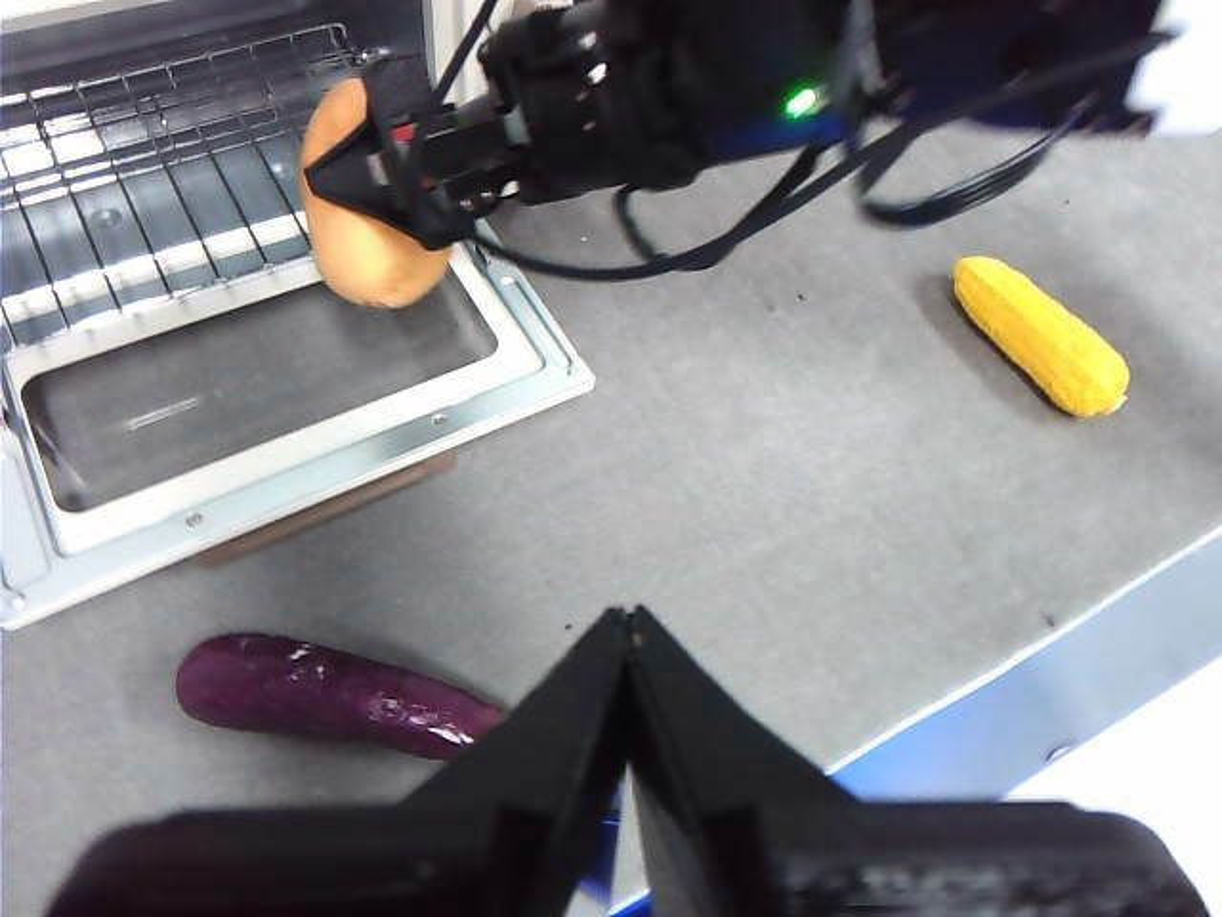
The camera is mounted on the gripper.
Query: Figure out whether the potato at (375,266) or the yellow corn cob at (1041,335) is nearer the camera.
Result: The potato
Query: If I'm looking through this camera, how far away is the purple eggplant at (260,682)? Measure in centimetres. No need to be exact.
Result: Approximately 38 centimetres
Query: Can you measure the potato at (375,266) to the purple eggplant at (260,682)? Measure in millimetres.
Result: Approximately 189 millimetres
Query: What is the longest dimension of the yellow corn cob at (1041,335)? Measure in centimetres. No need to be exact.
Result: Approximately 13 centimetres
